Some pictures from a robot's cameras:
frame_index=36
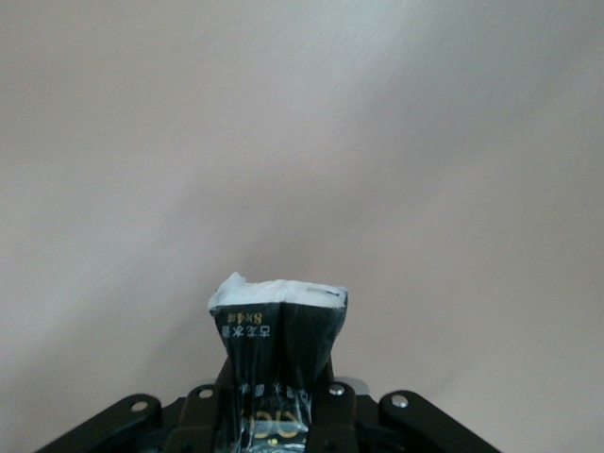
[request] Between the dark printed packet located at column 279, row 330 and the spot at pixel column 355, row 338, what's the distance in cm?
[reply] 20.9
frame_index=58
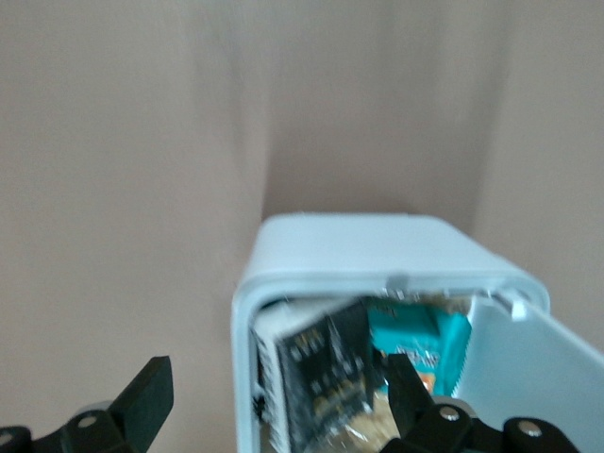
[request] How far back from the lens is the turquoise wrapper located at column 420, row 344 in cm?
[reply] 18.7
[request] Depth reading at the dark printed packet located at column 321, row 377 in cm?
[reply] 16.6
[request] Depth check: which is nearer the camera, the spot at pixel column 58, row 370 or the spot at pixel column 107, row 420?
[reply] spot at pixel column 107, row 420
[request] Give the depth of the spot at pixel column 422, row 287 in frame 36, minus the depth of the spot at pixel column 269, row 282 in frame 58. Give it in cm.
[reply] 13.6
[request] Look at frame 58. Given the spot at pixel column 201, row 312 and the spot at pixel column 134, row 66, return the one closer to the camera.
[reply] spot at pixel column 134, row 66
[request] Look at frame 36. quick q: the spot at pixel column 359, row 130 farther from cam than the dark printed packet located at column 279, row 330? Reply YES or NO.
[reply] YES.
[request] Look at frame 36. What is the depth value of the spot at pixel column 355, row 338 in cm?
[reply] 30.7
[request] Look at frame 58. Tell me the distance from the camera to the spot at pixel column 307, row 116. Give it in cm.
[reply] 24.8
